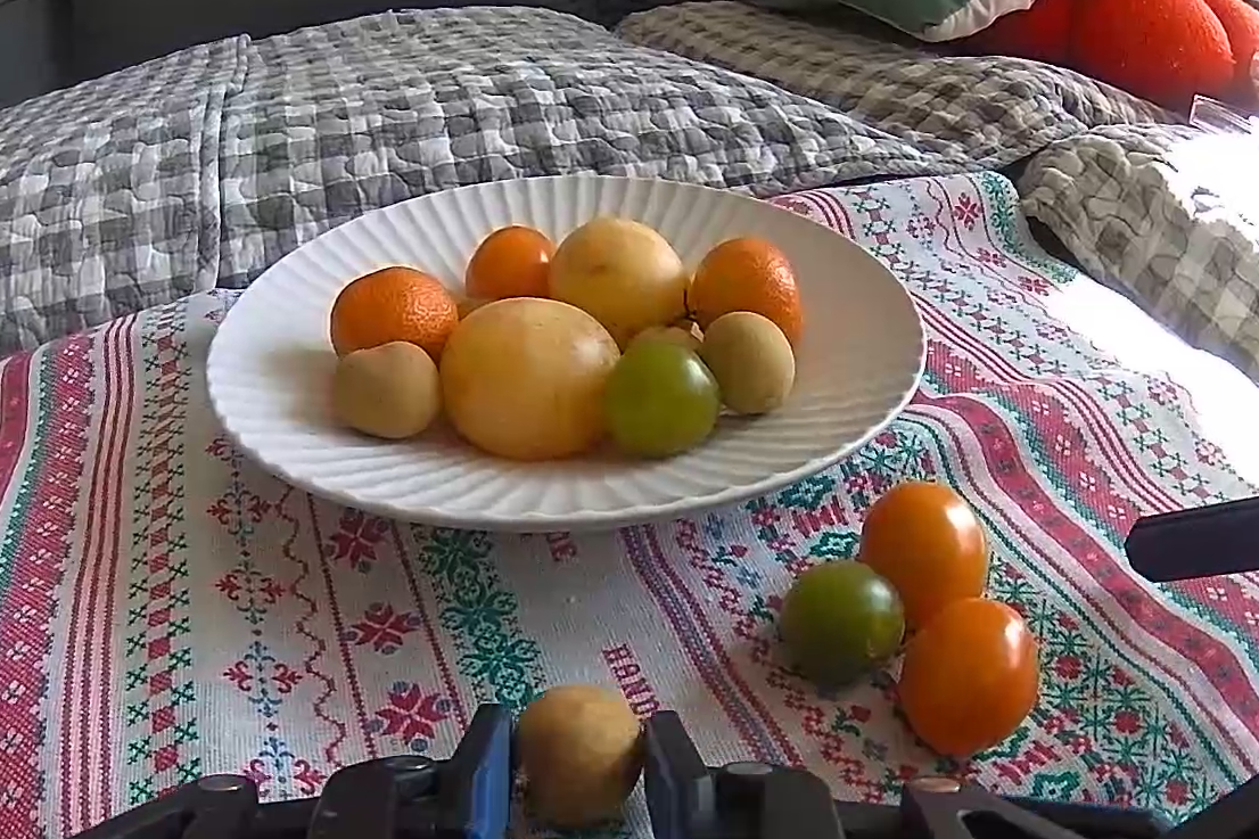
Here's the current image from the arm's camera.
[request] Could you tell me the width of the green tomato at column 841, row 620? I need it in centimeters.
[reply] About 2.8 centimeters
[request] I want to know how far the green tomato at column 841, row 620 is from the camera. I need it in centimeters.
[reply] About 17.6 centimeters
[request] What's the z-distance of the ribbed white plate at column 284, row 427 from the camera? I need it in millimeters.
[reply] About 206 millimeters
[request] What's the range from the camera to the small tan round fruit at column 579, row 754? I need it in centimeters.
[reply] About 14.1 centimeters
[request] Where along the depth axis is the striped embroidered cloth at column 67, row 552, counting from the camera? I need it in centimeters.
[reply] About 21.7 centimeters
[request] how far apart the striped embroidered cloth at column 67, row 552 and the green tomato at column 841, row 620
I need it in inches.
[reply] About 8.3 inches
